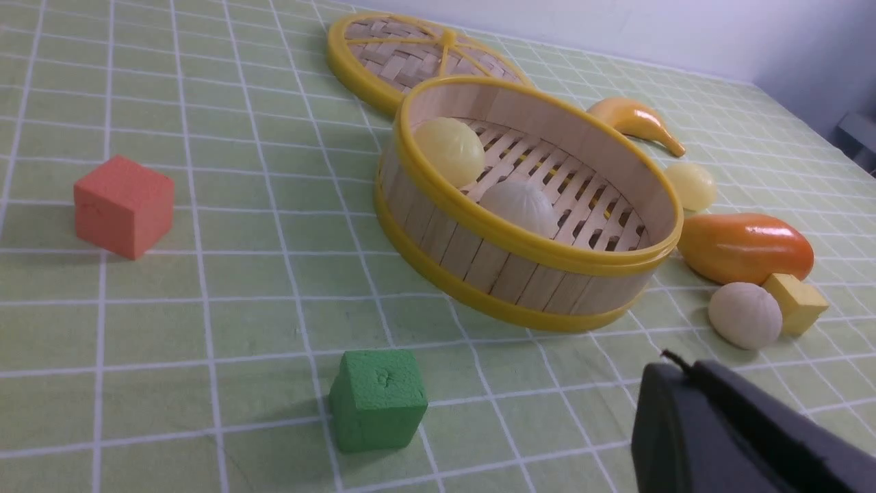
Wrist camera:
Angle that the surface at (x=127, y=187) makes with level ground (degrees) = 1
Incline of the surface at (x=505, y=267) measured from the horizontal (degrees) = 87
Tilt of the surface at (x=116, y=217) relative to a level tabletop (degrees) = 88
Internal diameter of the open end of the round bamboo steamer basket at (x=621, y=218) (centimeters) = 22.0
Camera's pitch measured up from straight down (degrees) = 54
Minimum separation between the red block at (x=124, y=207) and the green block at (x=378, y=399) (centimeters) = 12.5
